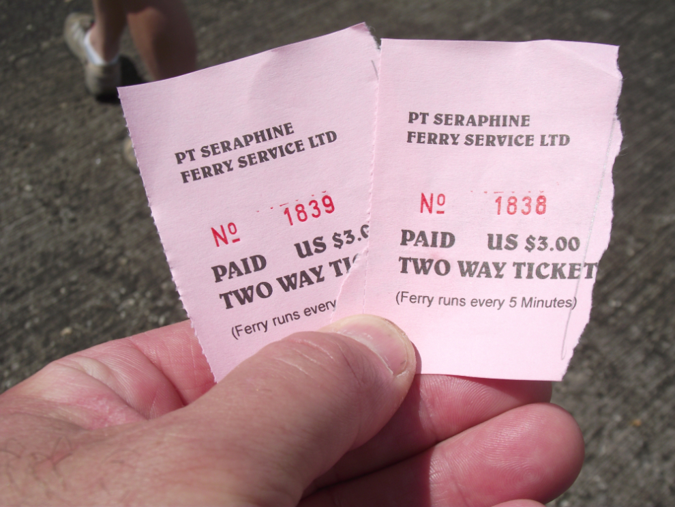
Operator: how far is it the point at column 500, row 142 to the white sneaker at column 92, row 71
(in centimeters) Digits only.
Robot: 121.5
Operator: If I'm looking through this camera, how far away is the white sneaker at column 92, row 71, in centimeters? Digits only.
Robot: 175.9
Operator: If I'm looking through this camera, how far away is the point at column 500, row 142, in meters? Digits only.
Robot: 0.947
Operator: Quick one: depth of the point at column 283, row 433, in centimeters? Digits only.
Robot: 78.8
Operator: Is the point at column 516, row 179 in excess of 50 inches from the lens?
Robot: Nope
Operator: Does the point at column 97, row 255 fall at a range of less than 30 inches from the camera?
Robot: Nope
